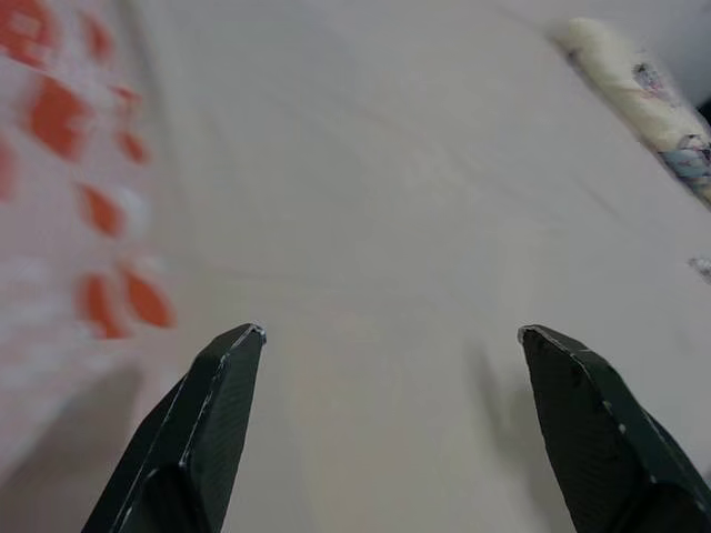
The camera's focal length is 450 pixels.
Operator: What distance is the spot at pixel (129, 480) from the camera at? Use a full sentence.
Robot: The spot at pixel (129, 480) appears at a camera distance of 6.5 centimetres.
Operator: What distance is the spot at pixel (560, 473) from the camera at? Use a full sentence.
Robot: The spot at pixel (560, 473) appears at a camera distance of 9.0 centimetres.
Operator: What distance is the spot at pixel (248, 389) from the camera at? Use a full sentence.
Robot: The spot at pixel (248, 389) appears at a camera distance of 10.4 centimetres.
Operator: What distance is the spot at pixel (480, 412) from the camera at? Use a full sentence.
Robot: The spot at pixel (480, 412) appears at a camera distance of 34.9 centimetres.
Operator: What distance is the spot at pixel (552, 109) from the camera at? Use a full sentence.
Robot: The spot at pixel (552, 109) appears at a camera distance of 88.4 centimetres.
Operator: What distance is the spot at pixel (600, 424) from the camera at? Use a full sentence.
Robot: The spot at pixel (600, 424) appears at a camera distance of 7.8 centimetres.
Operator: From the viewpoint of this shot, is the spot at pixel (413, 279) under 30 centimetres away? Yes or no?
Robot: No.
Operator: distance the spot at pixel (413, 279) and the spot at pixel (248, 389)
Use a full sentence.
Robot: A straight line from the spot at pixel (413, 279) to the spot at pixel (248, 389) would be 30.2 centimetres long.
